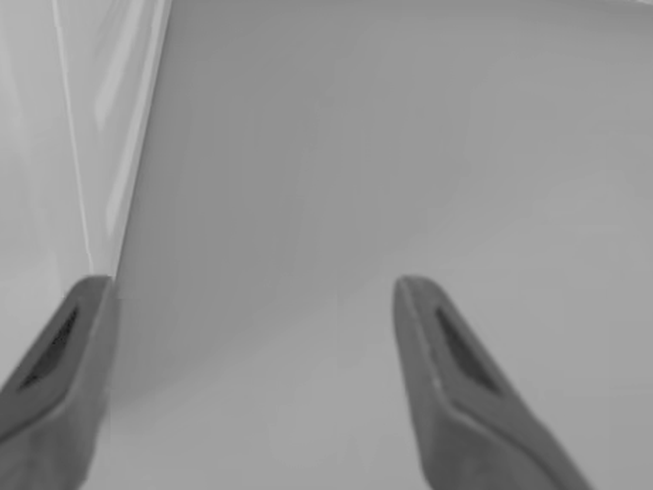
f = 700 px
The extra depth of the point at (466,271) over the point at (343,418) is 100 mm.
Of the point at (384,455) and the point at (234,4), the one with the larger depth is the point at (234,4).
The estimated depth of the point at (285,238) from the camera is 574 mm.
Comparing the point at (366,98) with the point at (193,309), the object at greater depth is the point at (366,98).
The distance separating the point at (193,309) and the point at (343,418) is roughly 136 mm.
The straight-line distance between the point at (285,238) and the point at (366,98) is 199 mm.
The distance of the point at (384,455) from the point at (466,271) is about 179 mm.
